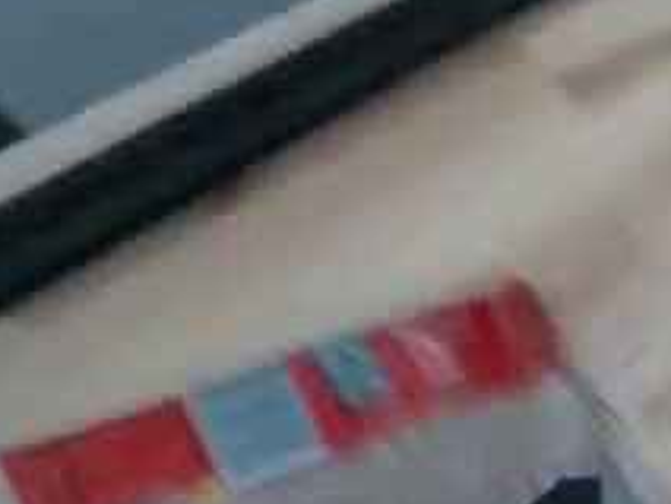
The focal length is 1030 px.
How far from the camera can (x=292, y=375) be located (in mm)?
318

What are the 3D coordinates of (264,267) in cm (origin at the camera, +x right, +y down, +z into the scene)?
(-2.1, 0.5, 34.3)

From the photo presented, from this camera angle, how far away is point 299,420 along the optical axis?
31.2 cm

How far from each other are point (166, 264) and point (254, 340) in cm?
3.6

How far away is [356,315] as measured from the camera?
13.33 inches

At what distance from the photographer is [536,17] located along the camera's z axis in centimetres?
41.3

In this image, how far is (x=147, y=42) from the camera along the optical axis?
1358mm

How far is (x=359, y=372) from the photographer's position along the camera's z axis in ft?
1.03

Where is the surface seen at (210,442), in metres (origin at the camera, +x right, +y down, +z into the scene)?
(-0.034, 0.055, 0.310)

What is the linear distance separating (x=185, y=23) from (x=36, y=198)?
3.567 ft

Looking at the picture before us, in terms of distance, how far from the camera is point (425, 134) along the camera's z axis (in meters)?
0.38

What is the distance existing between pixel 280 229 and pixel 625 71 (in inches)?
6.23

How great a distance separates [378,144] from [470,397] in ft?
0.34

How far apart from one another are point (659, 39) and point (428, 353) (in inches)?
7.39

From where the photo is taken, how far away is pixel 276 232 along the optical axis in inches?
13.75

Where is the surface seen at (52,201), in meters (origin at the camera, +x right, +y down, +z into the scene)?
(-0.080, -0.014, 0.334)

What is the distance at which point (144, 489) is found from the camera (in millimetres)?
302

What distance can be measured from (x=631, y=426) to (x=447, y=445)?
69 mm
